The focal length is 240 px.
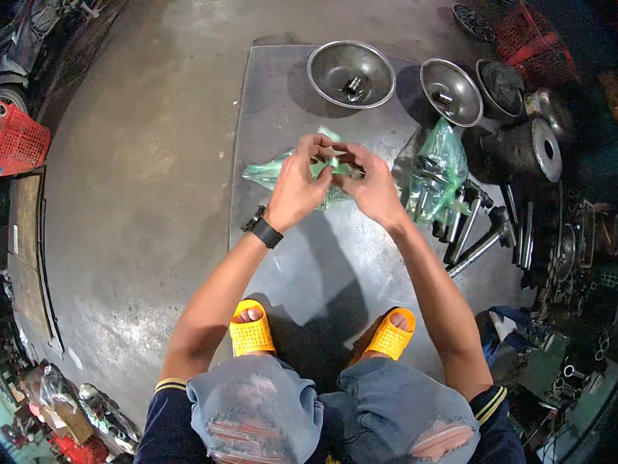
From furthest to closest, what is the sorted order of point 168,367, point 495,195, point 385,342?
point 495,195 → point 385,342 → point 168,367

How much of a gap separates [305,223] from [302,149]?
0.769ft

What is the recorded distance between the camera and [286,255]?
0.51 meters

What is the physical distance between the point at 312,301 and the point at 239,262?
27.7 cm

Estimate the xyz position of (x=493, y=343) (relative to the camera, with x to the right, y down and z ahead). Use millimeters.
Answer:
(579, 346, 511)

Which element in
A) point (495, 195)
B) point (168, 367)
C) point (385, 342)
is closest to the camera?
point (168, 367)

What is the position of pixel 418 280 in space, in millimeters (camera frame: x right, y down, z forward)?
(157, 68, 308)

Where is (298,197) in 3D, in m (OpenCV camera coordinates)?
(-0.012, -0.042, 0.293)

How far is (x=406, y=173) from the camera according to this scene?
1.658ft

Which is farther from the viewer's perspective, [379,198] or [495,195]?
[495,195]

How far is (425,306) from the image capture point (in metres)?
0.31

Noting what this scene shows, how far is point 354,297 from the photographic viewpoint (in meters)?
0.51

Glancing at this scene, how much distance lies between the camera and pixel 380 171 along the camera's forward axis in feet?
1.01

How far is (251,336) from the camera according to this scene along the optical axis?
1.545 feet

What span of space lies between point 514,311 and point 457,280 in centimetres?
31.4

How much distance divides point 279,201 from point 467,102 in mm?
587

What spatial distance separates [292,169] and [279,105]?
305 mm

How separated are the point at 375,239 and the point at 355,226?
56mm

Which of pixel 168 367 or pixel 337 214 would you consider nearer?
pixel 168 367

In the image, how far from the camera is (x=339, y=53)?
455 millimetres

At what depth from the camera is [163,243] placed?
52.3 centimetres

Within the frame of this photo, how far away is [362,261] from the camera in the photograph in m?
0.51
